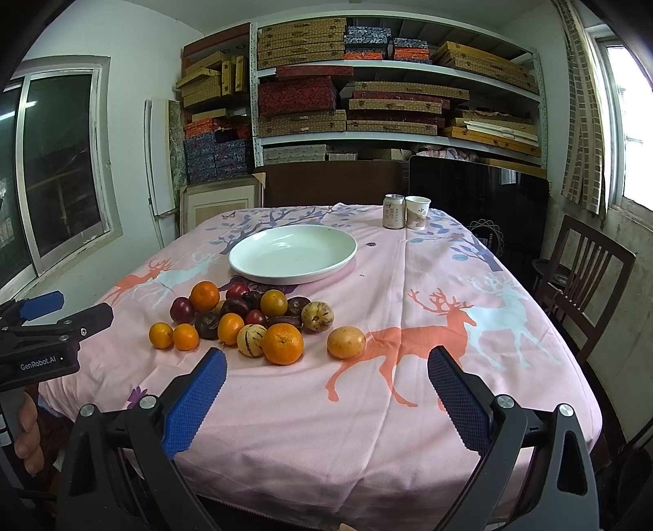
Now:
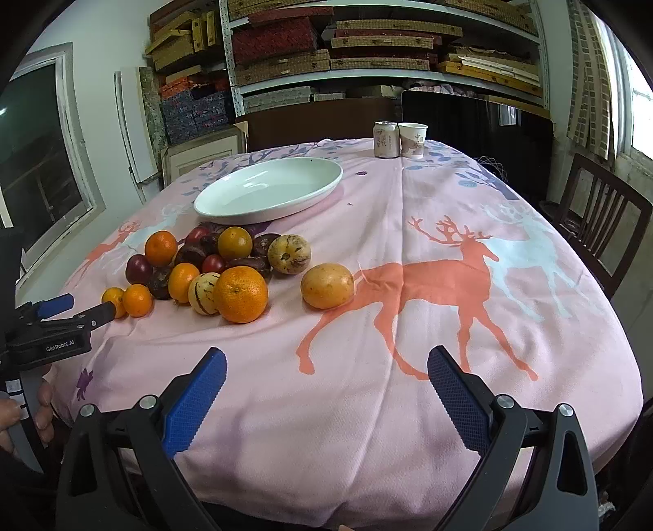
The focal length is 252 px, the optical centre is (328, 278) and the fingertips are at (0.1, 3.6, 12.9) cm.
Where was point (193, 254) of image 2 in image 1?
[239, 307]
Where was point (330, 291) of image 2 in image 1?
[349, 346]
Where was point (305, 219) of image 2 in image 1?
[326, 286]
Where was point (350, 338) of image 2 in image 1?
[362, 380]
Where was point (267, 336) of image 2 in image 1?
[302, 375]
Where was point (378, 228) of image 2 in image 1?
[383, 299]
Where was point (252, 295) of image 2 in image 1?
[294, 345]
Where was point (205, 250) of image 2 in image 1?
[248, 305]
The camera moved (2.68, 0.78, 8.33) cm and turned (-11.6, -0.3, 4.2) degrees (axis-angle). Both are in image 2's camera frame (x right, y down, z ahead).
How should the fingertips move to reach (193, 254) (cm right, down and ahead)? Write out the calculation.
Same point in image 1: (239, 307)
Lens distortion: too large to triangulate
Depth ≈ 24.5 cm
Right of the camera ≈ -14.6 cm
Down from the camera ≈ -2.6 cm
Offset = (right, down, depth) - fingertips = (-14.6, -2.6, 24.5) - (0.1, 3.6, 12.9) = (-14.7, -6.2, 11.6) cm
Would closing now pinch that exact spot? no
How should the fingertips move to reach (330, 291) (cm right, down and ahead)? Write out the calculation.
Same point in image 1: (349, 346)
Lens distortion: small
With the camera's turn undone = (349, 346) rotated by (11.6, 0.3, -4.2) degrees = (353, 292)
Parallax in x = 353 - 330 = 23 px
Pixels from centre = 353 - 328 = 25 px
Depth = (focal length × move right - pixels from centre × move ahead) / parallax = (252 × 2.68 - 25 × 8.33) / 23 = (675.36 - 208.25) / 23 = 467.11 / 23 = 20.3 cm
Right of the camera = (x - centre x) × depth / focal length = (330 - 328) × 20.3 / 252 = 0.2 cm
Down from the camera = (y - centre y) × depth / focal length = (291 - 278) × 20.3 / 252 = 1.0 cm
Offset = (right, down, depth) - fingertips = (0.2, 1.0, 20.3) - (0.1, 3.6, 12.9) = (0.1, -2.6, 7.4) cm
Would closing now pinch that exact spot? no
